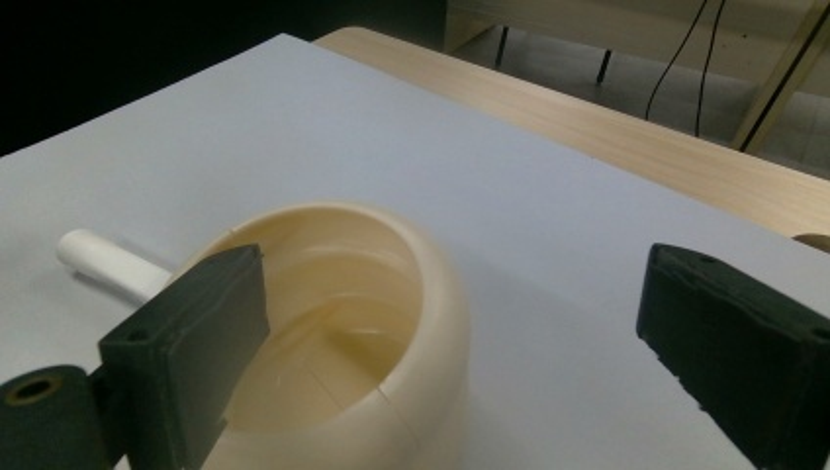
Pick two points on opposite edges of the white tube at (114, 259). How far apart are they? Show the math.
Physical size: about 2.1 cm
Edge pixels: (104, 280), (121, 247)
Apparent size = sqrt((121 - 104)^2 + (280 - 247)^2) = 37 px
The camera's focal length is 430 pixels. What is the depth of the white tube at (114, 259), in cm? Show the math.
Depth = focal length * physical size / apparent size = 430 * 2.1 / 37 = 24.4 cm
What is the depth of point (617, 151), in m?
0.345
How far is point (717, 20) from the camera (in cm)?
107.7
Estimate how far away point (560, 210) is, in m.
0.275
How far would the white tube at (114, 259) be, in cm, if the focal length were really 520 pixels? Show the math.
Depth = focal length * physical size / apparent size = 520 * 2.1 / 37 = 29.5 cm
